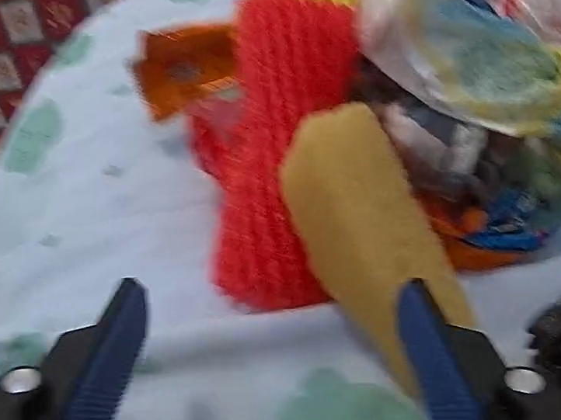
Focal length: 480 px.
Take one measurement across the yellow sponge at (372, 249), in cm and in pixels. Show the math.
True span ≈ 3.7 cm
Opposite edges: (317, 278), (428, 222)
Span in pixels = √((428 - 317)² + (278 - 222)²) = 124 px
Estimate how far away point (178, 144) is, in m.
0.245
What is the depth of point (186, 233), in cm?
19.8
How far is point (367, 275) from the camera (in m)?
0.126
